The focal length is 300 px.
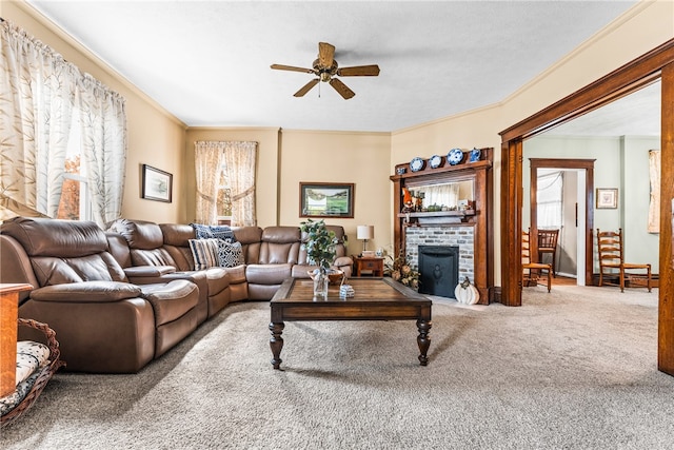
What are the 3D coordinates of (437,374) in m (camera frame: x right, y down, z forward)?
(0.65, 0.96, 1.96)

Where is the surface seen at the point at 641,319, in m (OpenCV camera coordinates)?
(3.31, 1.03, 3.31)

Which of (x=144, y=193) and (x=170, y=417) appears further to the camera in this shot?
(x=144, y=193)

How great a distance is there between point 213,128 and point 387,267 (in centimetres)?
380

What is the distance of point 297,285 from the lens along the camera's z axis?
2783 mm

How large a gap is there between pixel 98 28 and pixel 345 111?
112 inches

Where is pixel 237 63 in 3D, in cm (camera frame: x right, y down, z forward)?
(-104, -168, 318)

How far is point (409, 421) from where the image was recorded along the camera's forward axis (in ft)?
4.86

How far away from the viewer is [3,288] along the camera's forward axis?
4.59ft

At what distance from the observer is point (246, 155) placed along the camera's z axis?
5145mm

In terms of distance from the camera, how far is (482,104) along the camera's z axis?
421cm

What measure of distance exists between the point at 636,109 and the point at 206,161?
21.3 feet

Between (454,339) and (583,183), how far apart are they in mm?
4933

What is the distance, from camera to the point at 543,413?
1.55 meters

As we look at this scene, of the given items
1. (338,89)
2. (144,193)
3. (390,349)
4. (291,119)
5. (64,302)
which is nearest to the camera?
(64,302)

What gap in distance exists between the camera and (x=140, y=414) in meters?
1.51

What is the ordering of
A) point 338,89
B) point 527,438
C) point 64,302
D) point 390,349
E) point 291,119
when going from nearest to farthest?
1. point 527,438
2. point 64,302
3. point 390,349
4. point 338,89
5. point 291,119

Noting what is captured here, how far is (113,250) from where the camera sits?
300 cm

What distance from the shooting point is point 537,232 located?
20.0ft

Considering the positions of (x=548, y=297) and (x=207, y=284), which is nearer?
(x=207, y=284)

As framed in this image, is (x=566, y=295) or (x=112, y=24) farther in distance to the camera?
(x=566, y=295)

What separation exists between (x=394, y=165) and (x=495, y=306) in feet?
8.93

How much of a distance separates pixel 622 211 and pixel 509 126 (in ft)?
11.3
